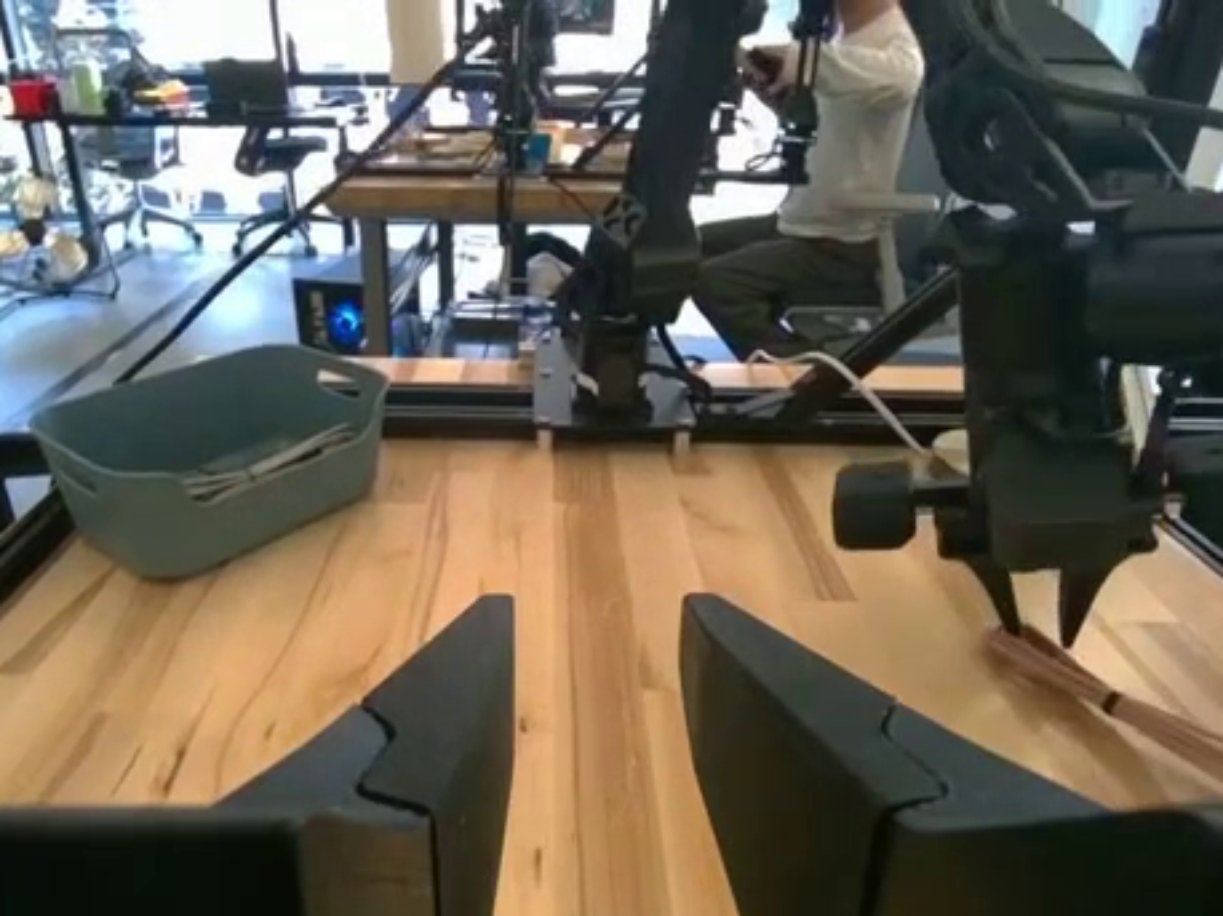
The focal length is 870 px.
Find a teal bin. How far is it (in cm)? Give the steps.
Location: (188, 516)
Edges: (69, 506), (381, 414)
Apparent size = √((381 − 69)² + (506 − 414)²) = 325 px
Real size ≈ 20.1 cm
Distance = focal length × real size / apparent size = 870 × 20.1 / 325 = 53.8 cm
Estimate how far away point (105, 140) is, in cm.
378.4
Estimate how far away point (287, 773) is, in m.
0.06
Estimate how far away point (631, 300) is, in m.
0.63
